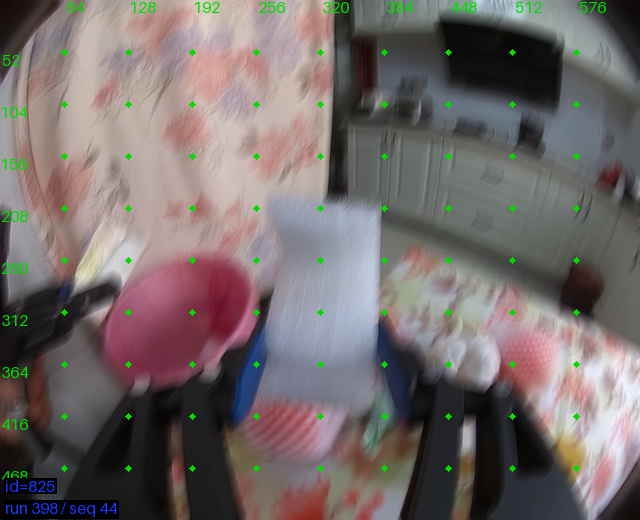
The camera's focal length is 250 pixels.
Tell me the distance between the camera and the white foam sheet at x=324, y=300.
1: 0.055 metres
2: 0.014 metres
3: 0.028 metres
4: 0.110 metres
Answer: 4
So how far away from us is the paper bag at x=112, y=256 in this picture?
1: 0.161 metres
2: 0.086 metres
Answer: 1
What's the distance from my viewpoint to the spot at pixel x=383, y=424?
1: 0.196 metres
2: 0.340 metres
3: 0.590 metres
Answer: 1
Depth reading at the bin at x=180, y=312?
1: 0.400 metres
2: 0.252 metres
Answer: 1
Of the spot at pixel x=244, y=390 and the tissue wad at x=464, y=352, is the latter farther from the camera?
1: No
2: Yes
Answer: 2
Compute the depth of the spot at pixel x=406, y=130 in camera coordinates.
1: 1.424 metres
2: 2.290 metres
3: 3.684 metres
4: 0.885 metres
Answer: 1
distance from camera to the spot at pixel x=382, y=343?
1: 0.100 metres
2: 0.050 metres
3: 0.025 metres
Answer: 1
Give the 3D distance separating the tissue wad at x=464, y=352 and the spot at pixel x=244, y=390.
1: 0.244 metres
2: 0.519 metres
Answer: 1
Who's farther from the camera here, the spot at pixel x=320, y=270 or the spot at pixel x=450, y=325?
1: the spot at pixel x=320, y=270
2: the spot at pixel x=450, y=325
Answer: 2
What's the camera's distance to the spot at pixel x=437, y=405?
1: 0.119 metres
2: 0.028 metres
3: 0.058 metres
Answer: 3
